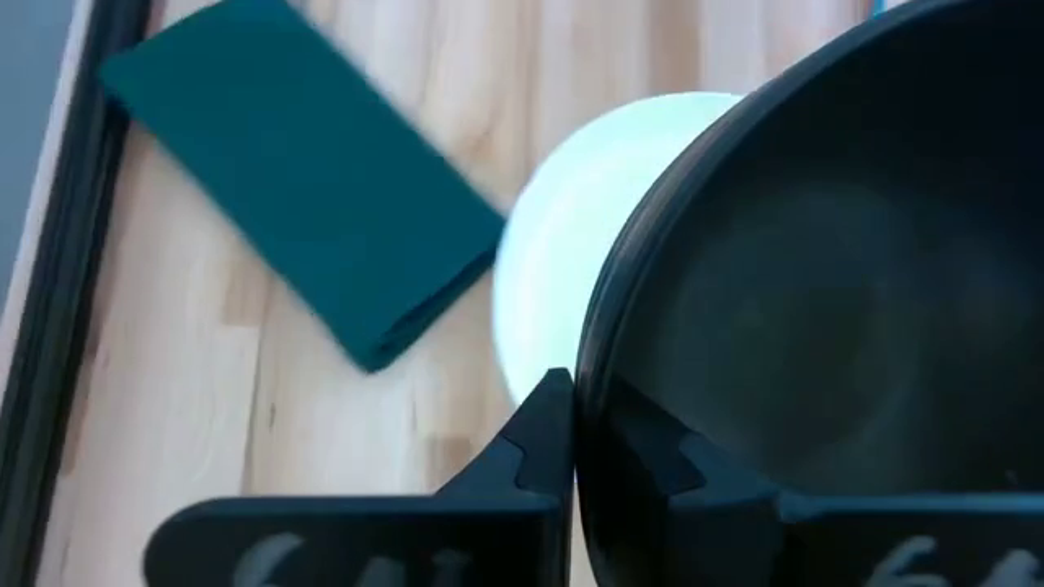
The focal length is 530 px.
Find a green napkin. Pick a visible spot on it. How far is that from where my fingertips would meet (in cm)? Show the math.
Where the fingertips would meet: pixel (575, 391), depth ≈ 11.0 cm
Green napkin: pixel (353, 206), depth ≈ 30.6 cm
Ahead = object depth − fingertip depth = 30.6 − 11.0 = 19.6 cm
Right of the fingertips ≈ -11.1 cm
Down from the fingertips ≈ -7.3 cm
Total distance = √(ahead² + right² + down²) = √(19.6² + (-11.1)² + (-7.3)²) = 23.7 cm
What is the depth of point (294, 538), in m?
0.036
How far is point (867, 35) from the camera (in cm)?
8.4
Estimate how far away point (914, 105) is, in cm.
11.0
